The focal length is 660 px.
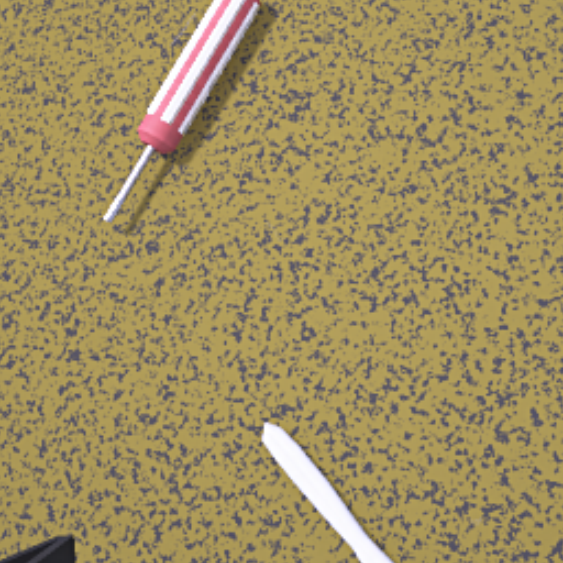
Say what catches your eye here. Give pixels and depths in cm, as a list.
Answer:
- screwdriver (194, 75): 26.8 cm

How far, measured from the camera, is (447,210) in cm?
23.1

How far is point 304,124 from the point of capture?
0.859 ft

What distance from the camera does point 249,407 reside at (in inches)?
9.40

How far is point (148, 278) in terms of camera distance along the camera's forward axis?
0.881ft

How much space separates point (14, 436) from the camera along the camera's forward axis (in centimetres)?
27.1

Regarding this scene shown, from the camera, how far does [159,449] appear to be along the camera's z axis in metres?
0.247
